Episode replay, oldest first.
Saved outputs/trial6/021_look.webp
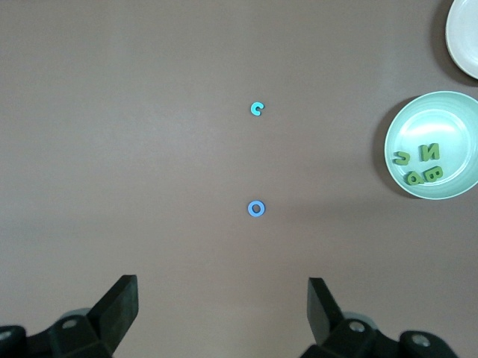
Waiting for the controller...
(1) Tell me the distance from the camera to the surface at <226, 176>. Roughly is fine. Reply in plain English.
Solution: The camera is 58 centimetres from the surface at <226, 176>.
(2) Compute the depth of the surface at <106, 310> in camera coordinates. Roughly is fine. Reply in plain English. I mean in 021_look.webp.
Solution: It's about 12 centimetres away.
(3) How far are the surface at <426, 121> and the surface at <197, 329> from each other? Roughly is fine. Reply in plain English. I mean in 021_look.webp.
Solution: Close to 63 centimetres.
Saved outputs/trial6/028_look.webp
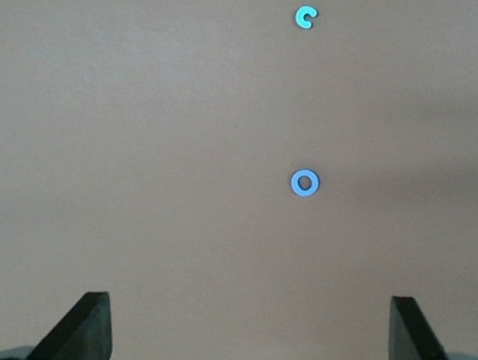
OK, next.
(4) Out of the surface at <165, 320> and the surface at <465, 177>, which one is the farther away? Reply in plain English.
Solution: The surface at <165, 320>.
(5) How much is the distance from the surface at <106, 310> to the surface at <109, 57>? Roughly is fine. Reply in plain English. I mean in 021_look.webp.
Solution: The distance is about 58 centimetres.
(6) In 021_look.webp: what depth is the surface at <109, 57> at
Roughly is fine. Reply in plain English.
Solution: Looks like 56 centimetres.
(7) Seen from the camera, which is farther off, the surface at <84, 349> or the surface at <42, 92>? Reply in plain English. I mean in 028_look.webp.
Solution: The surface at <42, 92>, by depth.
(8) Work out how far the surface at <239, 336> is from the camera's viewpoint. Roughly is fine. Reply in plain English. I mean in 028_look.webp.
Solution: Around 64 centimetres.
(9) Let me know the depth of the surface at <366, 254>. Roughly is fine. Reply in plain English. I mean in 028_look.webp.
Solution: It's 59 centimetres away.
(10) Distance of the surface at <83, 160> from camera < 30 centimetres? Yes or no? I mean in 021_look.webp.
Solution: No.
